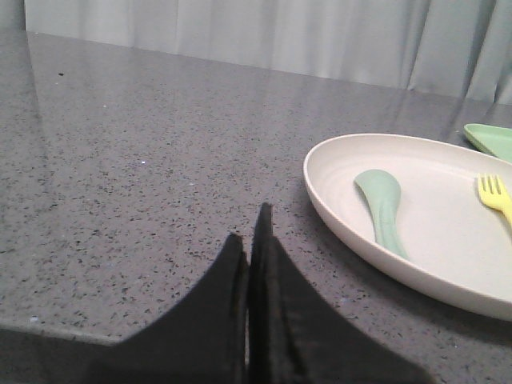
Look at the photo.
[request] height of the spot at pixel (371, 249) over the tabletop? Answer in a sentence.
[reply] The spot at pixel (371, 249) is 0.024 metres above the tabletop.
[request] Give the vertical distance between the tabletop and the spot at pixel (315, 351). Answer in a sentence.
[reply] Relative to the tabletop, the height of the spot at pixel (315, 351) is 0.099 metres.
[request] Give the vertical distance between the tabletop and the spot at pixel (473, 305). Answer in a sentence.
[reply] Relative to the tabletop, the height of the spot at pixel (473, 305) is 0.018 metres.
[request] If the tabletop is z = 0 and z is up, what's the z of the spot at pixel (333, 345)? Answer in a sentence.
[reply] The spot at pixel (333, 345) is 0.098 metres above the tabletop.
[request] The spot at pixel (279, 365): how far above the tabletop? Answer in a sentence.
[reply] Measured up from the tabletop, the spot at pixel (279, 365) is at 0.093 metres.
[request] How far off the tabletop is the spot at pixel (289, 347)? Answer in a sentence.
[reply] Relative to the tabletop, the height of the spot at pixel (289, 347) is 0.096 metres.
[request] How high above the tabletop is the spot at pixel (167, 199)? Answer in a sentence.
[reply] Relative to the tabletop, the height of the spot at pixel (167, 199) is 0.000 metres.
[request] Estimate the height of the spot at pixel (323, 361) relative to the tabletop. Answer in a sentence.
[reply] The spot at pixel (323, 361) is 0.100 metres above the tabletop.
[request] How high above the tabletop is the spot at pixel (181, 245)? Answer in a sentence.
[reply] The spot at pixel (181, 245) is 0.000 metres above the tabletop.
